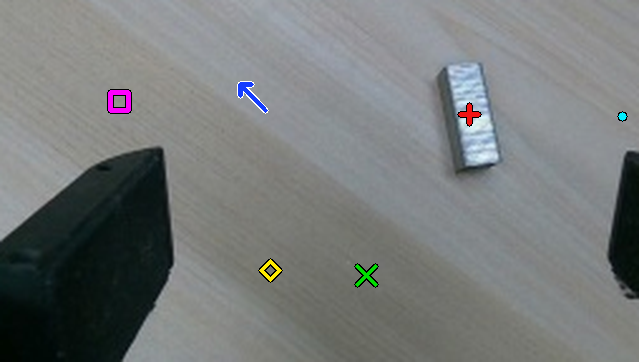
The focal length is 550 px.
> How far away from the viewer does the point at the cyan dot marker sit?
Estimated at 7.3 in.
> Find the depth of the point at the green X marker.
It's about 6.8 in away.
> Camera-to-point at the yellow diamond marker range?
The camera is 6.8 in from the point at the yellow diamond marker.
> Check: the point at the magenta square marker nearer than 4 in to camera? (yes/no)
no
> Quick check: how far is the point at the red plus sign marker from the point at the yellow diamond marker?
About 3.1 in, straight-line.
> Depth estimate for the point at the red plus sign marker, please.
It's roughly 6.8 in from the lens.
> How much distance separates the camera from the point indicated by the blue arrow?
The depth is 7.1 in.
